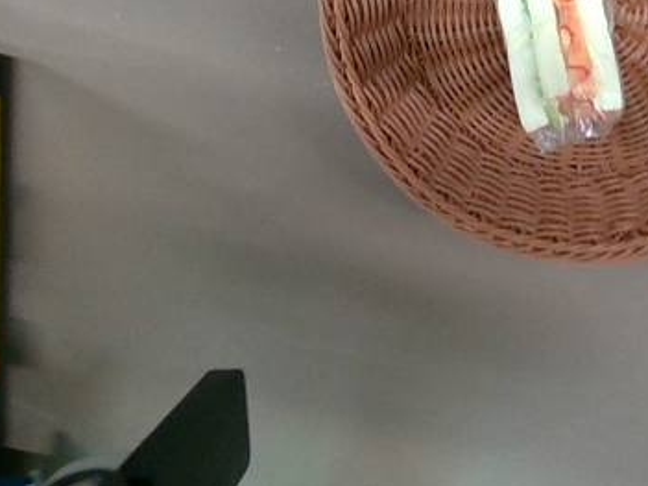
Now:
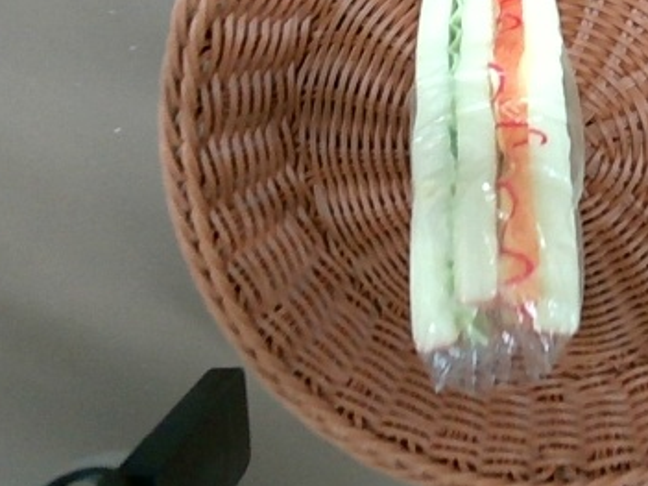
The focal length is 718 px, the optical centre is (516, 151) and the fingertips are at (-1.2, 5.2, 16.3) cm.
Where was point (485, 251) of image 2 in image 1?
[558, 68]
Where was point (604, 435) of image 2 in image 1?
out of view
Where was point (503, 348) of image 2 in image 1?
[579, 129]
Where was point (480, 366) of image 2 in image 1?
[567, 140]
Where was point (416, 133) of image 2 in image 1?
[500, 4]
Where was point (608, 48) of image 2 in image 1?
out of view
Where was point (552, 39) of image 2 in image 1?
out of view
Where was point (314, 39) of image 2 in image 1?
out of view
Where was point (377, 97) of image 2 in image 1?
out of view
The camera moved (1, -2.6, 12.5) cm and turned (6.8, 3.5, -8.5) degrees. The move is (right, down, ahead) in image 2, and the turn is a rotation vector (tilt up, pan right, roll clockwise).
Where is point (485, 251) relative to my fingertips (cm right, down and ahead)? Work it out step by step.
Same point in image 1: (558, 68)
Lens distortion: small
With the camera's turn undone = (558, 68) rotated by (-6.8, -3.5, 8.5) degrees = (519, 157)
Parallax in y = 157 - 251 = -94 px
Pixels from centre = 157 - 151 = 6 px
Depth = (focal length · move down - pixels from centre · move ahead) / parallax = (718 · (-2.6) - 6 · 12.5) / (-94) = (-1866.8 - 75) / (-94) = -1941.8 / (-94) = 20.7 cm
Right of the camera = (x - centre x) · depth / focal length = (485 - 516) · 20.7 / 718 = -0.9 cm
Down from the camera = (y - centre y) · depth / focal length = (251 - 151) · 20.7 / 718 = 2.9 cm
Offset = (right, down, depth) - fingertips = (-0.9, 2.9, 20.7) - (-1.2, 5.2, 16.3) = (0.3, -2.3, 4.4) cm
Between the fingers? no
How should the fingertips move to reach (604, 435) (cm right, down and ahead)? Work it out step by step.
Same point in image 1: out of view, so can't triangulate
Depth ≈ 30.4 cm
Right of the camera = (x - centre x) · depth / focal length = (604 - 516) · 30.4 / 718 = 3.7 cm
Down from the camera = (y - centre y) · depth / focal length = (435 - 151) · 30.4 / 718 = 12.0 cm
Offset = (right, down, depth) - fingertips = (3.7, 12.0, 30.4) - (-1.2, 5.2, 16.3) = (4.9, 6.8, 14.1) cm
Between the fingers? no
